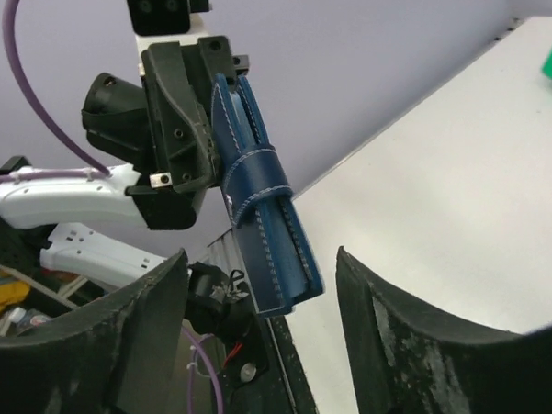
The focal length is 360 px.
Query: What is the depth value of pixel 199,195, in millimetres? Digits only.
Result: 378
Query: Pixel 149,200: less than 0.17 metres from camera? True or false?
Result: false
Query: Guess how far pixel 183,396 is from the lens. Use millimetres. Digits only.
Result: 595
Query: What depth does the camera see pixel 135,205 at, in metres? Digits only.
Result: 0.379
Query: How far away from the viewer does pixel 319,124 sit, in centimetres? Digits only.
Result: 78.1
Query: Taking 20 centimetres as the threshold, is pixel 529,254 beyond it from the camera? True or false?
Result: true
